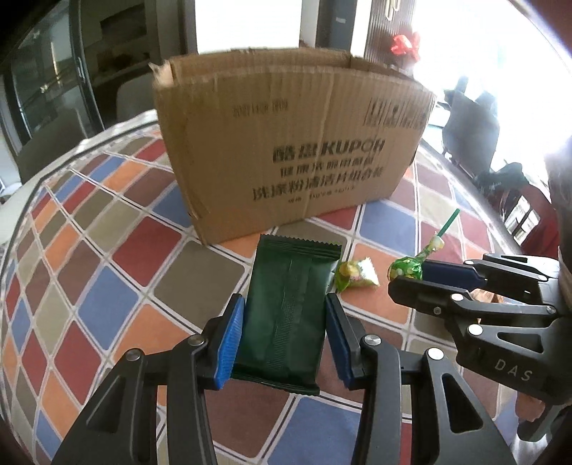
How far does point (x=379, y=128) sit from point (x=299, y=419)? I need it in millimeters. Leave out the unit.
230
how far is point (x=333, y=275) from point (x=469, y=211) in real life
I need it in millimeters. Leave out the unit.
313
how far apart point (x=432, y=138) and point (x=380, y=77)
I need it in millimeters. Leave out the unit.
2822
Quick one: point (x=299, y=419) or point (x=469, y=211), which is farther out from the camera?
point (x=469, y=211)
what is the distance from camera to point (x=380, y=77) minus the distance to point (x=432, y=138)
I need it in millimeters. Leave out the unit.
-1890
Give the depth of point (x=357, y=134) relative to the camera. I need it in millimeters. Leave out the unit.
147
